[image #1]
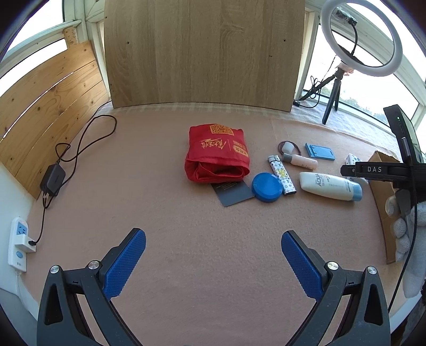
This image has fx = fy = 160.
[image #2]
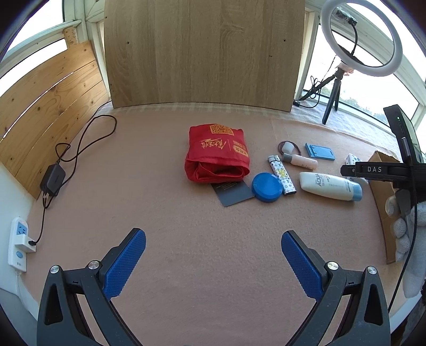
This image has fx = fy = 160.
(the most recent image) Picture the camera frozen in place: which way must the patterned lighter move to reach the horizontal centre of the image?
left

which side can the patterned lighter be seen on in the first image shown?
right

